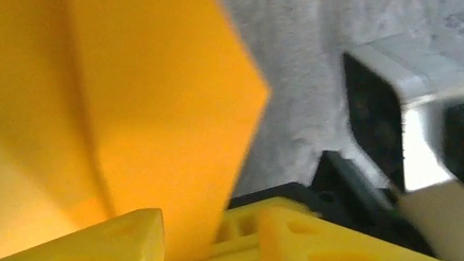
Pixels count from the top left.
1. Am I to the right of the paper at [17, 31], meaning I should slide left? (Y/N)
Y
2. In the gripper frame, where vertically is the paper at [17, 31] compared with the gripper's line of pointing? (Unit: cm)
Around 4.0 cm up, I think.
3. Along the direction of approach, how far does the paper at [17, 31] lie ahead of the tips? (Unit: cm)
About 1.9 cm, forward only.
